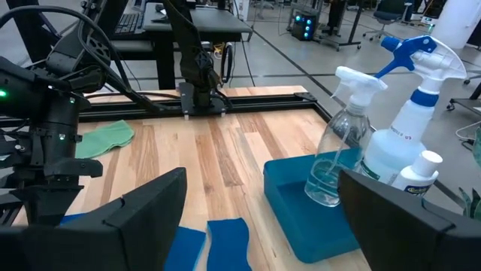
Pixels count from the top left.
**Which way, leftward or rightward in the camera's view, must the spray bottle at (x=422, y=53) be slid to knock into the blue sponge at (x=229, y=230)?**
leftward

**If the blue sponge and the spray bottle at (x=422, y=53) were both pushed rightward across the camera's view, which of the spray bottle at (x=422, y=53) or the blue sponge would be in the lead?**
the spray bottle

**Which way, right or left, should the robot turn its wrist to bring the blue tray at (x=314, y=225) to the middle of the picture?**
right

